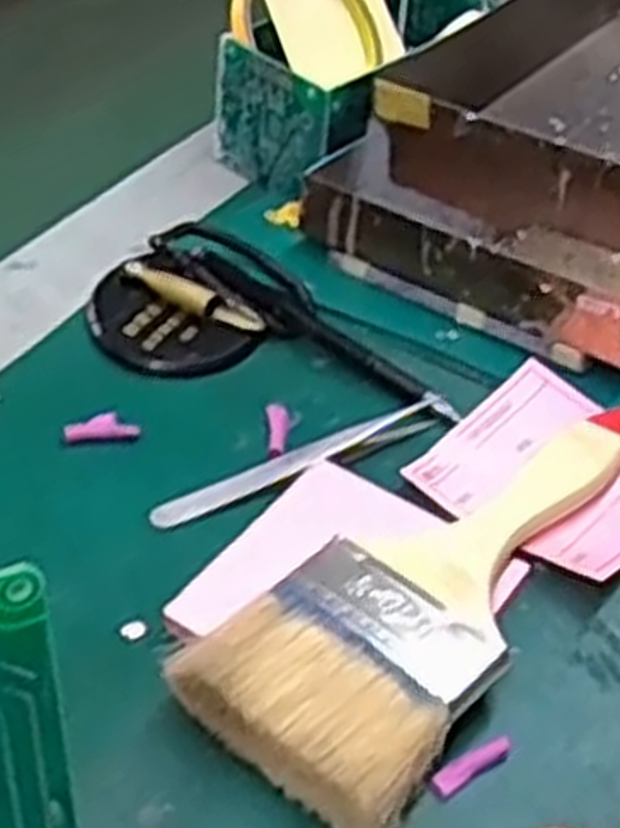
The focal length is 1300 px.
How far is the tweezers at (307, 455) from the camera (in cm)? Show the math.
Opposite edges: (150, 524), (427, 408)
True size across the view ≈ 10.8 cm
Size in the image = √((427 - 150)² + (524 - 408)²) = 300 px
Depth = focal length · true size / size in the image = 1300 · 10.8 / 300 = 46.8 cm
